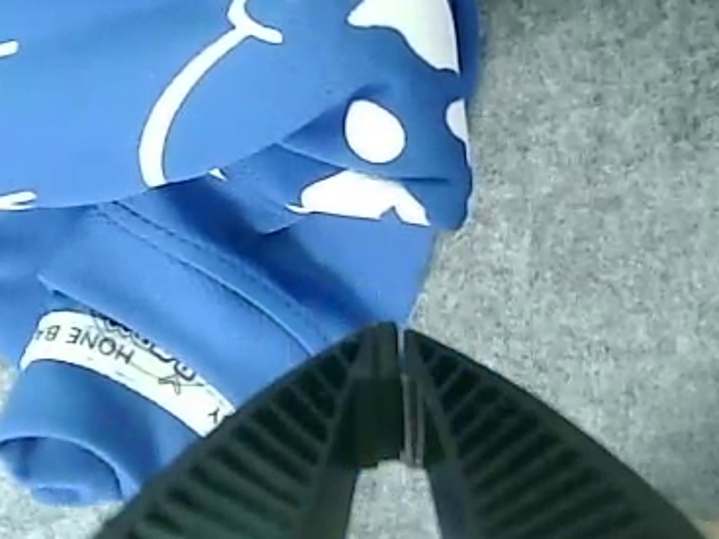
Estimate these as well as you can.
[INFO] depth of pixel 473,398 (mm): 108
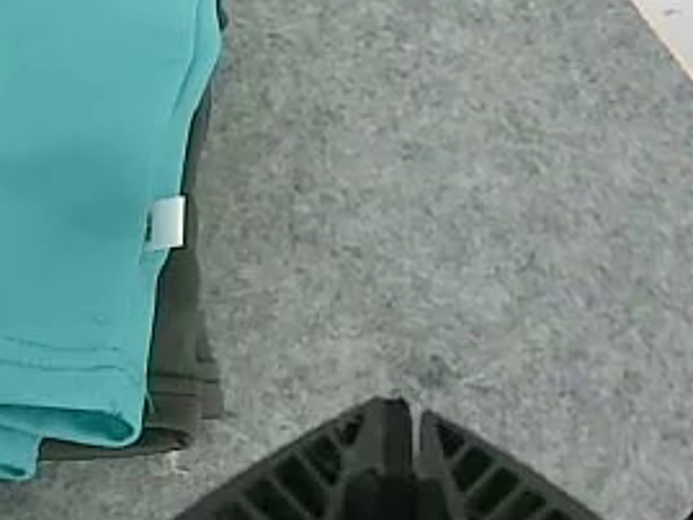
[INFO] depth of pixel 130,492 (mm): 357
